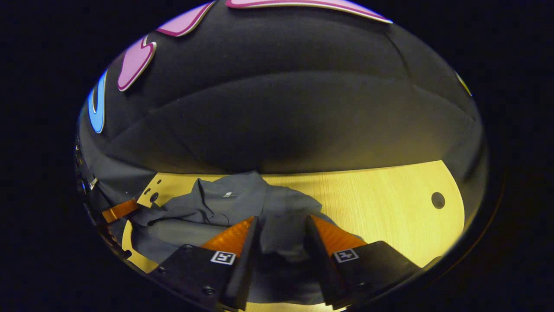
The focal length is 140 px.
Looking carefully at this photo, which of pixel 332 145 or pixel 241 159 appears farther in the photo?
pixel 241 159

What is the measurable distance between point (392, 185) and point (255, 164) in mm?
291

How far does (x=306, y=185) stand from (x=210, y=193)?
22.2 centimetres

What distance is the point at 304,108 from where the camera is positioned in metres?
0.146

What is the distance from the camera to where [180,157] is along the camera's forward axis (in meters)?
0.271

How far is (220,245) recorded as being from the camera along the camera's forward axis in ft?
0.266

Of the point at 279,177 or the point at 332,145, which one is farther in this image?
the point at 279,177

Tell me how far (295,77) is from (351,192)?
0.235 meters

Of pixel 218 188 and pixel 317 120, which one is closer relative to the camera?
pixel 317 120

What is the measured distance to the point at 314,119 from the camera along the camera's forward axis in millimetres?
159

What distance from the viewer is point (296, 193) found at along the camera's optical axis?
9.55 inches

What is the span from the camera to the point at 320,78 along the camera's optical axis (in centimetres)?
10.9

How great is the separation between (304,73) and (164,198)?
0.522 metres

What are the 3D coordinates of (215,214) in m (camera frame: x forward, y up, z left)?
(0.250, -0.131, 0.130)

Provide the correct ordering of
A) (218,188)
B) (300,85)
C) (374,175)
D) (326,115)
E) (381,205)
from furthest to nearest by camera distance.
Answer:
(218,188) → (374,175) → (381,205) → (326,115) → (300,85)

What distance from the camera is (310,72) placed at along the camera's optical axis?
105 mm

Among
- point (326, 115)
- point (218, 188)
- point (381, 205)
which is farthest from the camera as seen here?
point (218, 188)

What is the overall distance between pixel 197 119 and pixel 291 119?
133 mm

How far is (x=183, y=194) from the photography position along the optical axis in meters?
0.327

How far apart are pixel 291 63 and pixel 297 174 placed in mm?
243

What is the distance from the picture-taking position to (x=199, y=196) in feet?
0.940

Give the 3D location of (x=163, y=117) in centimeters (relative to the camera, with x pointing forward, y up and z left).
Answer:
(15.8, 7.7, 18.6)

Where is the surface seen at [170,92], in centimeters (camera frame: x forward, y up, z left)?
(12.0, 10.0, 14.1)
